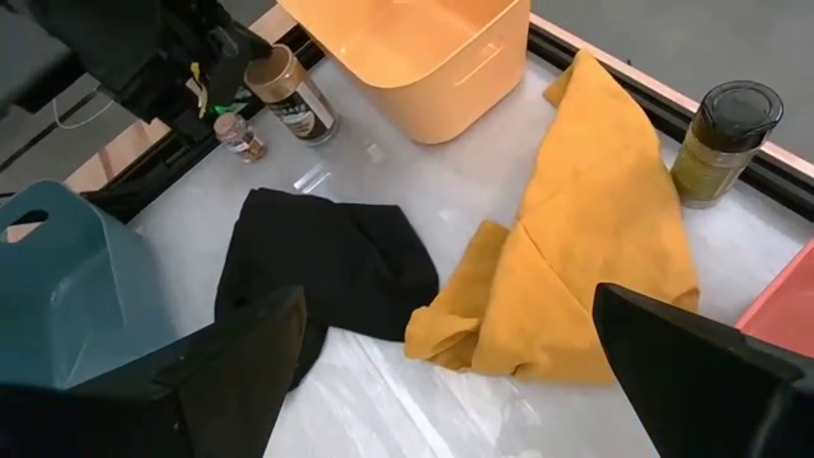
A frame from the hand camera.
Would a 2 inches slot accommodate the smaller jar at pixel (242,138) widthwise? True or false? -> True.
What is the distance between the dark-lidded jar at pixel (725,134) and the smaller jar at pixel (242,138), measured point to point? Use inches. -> 18.9 inches.
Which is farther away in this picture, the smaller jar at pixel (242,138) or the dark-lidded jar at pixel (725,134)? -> The smaller jar.
